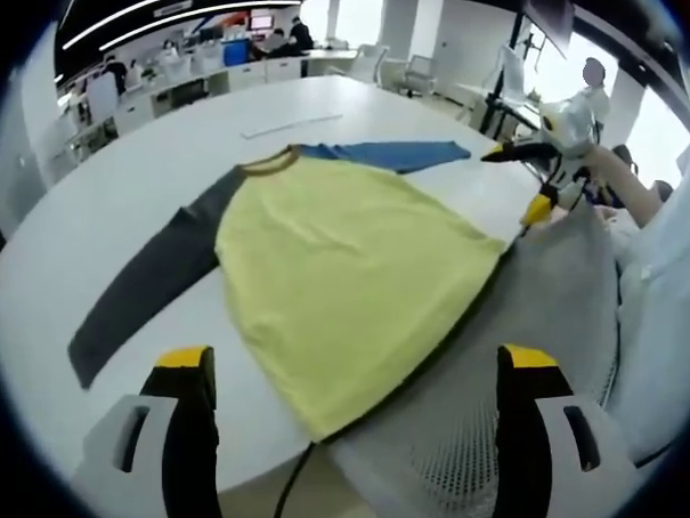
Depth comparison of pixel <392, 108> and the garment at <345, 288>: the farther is pixel <392, 108>.
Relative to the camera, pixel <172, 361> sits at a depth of 3.1 inches.
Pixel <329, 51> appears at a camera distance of 103.5 inches.
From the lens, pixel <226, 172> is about 16.1 inches away.
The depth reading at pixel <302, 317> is 9.9 inches.
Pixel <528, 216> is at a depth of 8.8 inches.
